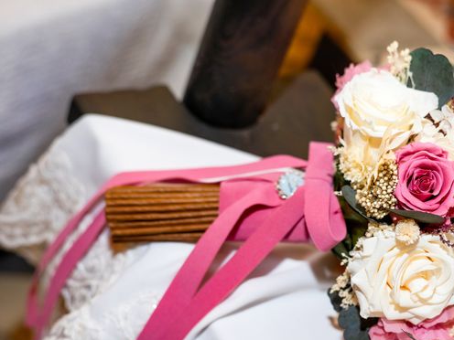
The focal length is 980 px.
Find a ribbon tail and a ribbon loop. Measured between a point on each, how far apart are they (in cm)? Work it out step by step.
Ribbon tail: pixel (211, 301), depth ≈ 55.7 cm
Ribbon loop: pixel (322, 199), depth ≈ 54.6 cm
Offset in the image plane ≈ 8.5 cm
Depth offset = 55.7 - 54.6 = 1.1 cm
Total distance = sqrt(offset in the image plane^2 + depth offset^2) = sqrt(8.5^2 + 1.1^2) = 8.6 cm
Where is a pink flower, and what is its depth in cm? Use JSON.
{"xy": [420, 332], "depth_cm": 51.4}
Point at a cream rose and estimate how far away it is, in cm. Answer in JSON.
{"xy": [406, 276], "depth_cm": 49.9}
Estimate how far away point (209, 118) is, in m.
0.739
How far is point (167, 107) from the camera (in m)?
0.738
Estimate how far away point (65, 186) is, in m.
0.659
